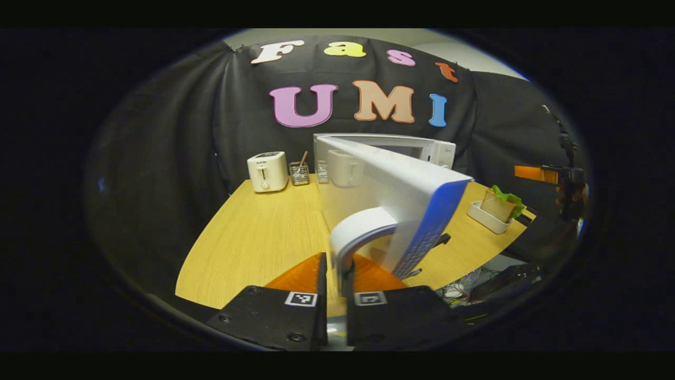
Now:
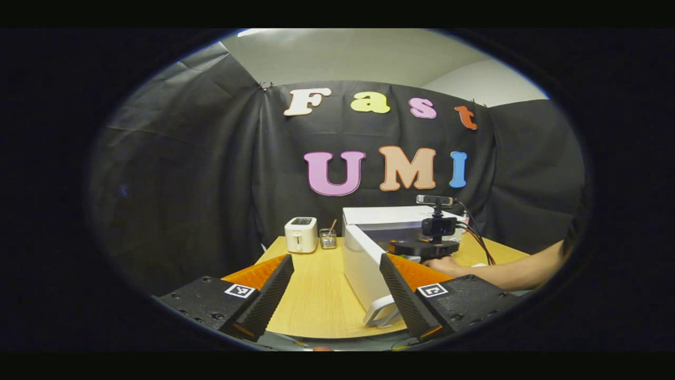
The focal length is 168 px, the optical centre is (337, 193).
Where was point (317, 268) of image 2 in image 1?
[288, 207]
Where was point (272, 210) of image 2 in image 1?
[235, 151]
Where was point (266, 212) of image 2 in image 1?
[229, 154]
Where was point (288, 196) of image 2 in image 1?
[252, 134]
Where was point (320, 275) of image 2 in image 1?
[292, 212]
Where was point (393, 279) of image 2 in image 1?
on the gripper
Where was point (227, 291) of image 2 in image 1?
on the gripper
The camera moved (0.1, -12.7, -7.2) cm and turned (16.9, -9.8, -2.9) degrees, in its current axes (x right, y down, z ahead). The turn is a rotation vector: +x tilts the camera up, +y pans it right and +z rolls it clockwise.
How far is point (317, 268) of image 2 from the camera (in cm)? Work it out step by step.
In image 1: (288, 207)
Lens distortion: too large to triangulate
Estimated depth ≈ 56.8 cm
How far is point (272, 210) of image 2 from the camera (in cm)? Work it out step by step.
In image 1: (235, 151)
Lens distortion: too large to triangulate
Estimated depth ≈ 86.6 cm
